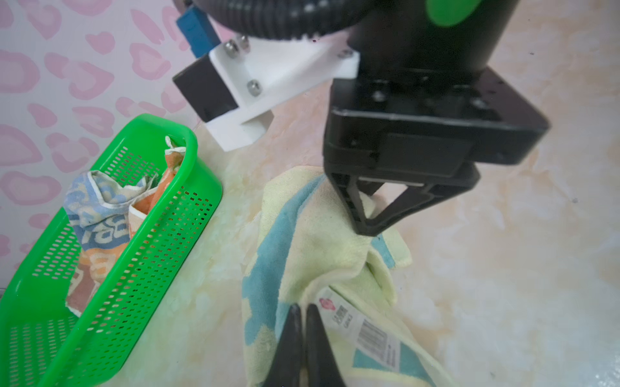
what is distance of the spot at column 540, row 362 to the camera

14.6 centimetres

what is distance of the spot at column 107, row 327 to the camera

25.5 centimetres

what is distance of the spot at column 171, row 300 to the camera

31.2 centimetres

